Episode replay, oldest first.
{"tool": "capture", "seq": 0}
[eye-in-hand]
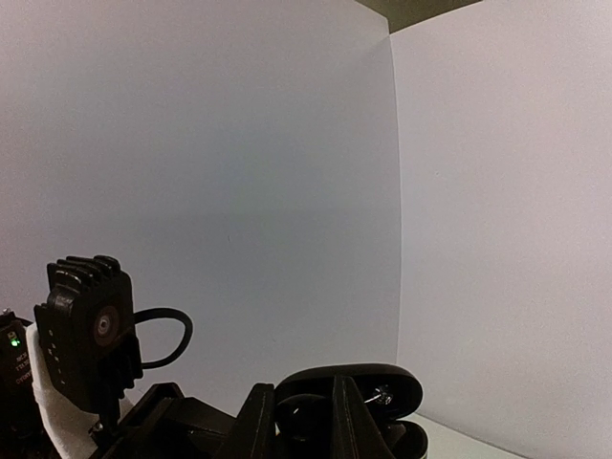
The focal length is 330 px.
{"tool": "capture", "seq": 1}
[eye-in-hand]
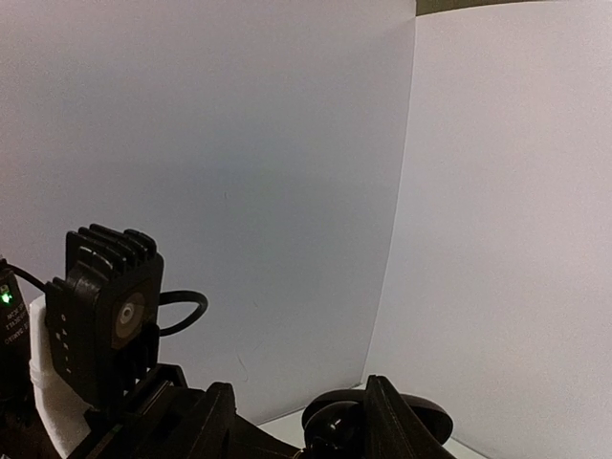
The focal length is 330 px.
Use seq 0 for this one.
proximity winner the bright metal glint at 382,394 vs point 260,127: bright metal glint at 382,394
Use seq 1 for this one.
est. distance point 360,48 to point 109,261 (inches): 24.3
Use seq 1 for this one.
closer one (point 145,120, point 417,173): point 145,120
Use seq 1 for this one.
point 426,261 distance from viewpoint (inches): 25.6
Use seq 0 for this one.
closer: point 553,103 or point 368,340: point 553,103
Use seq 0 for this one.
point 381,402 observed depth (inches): 3.9
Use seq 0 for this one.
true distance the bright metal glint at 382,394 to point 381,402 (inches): 0.1
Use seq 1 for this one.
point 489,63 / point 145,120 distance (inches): 24.1
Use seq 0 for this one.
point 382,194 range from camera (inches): 26.4
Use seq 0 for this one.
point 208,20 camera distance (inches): 17.0
